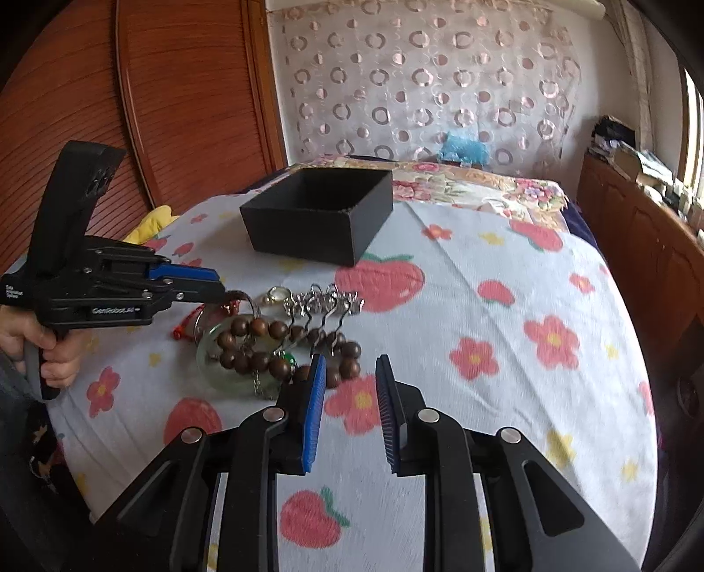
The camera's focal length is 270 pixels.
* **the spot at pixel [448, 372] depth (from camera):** 16.3 cm.
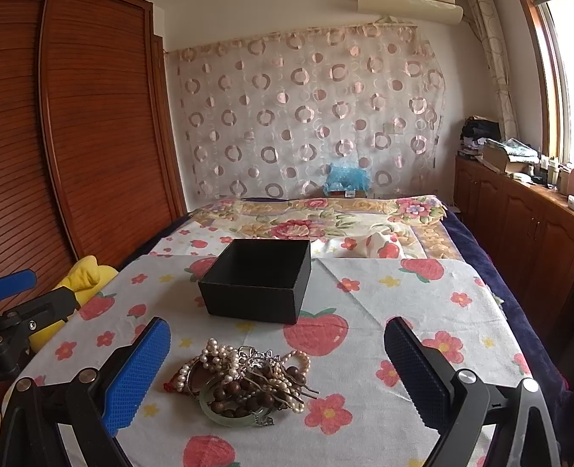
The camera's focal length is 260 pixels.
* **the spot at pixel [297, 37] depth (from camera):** 168.8 cm.
